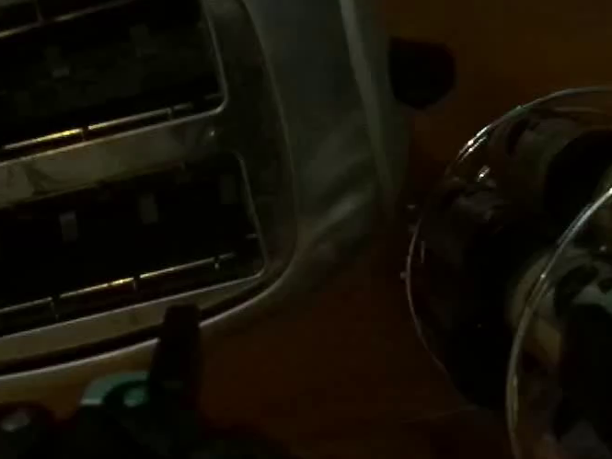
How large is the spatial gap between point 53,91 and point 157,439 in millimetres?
131

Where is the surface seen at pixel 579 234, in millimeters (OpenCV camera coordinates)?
(91, 2, 233)

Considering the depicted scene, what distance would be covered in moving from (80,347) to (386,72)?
12.8 centimetres

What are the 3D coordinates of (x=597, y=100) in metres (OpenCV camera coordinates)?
(0.154, -0.068, 0.374)

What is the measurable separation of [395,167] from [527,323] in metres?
0.07

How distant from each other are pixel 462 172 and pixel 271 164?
0.19 meters

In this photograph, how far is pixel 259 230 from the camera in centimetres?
21.2

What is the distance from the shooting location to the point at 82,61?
195 mm

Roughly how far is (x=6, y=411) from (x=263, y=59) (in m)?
0.12

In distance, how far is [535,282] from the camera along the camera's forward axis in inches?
9.15

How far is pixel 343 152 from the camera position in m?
0.20

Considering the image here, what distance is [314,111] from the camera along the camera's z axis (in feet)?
0.65

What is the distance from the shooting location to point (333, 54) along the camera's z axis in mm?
195

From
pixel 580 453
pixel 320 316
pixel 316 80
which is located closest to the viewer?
pixel 316 80

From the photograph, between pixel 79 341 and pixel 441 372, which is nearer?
pixel 79 341

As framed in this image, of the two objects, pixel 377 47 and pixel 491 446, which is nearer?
pixel 377 47

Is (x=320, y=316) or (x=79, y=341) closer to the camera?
(x=79, y=341)

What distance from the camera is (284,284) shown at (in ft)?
0.70

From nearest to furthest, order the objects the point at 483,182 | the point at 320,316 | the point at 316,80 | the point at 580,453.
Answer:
the point at 316,80, the point at 580,453, the point at 483,182, the point at 320,316

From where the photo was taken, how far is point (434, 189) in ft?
1.20

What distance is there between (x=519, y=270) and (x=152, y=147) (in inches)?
5.56

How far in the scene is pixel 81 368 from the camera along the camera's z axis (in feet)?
0.68

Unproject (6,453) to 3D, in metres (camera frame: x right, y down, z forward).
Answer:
(-0.045, 0.033, 0.097)
